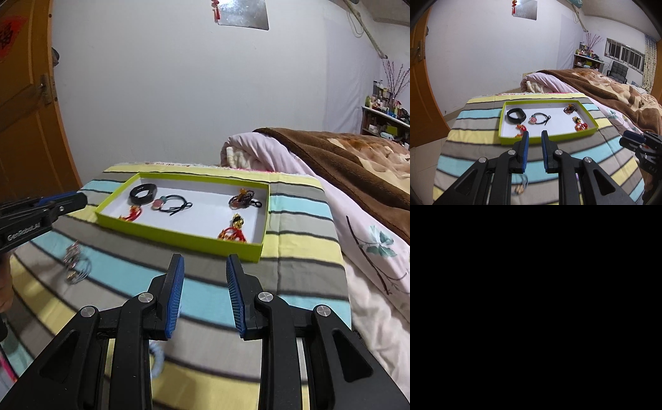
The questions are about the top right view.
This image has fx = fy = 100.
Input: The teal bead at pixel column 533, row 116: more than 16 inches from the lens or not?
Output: No.
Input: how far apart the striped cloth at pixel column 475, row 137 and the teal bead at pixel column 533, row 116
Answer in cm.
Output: 18.3 centimeters.
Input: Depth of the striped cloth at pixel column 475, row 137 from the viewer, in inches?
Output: 8.9 inches.
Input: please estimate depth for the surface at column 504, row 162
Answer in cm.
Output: 6.3 centimeters.
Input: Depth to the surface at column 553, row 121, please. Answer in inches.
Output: 11.7 inches.
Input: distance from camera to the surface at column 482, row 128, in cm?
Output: 25.5 centimeters.
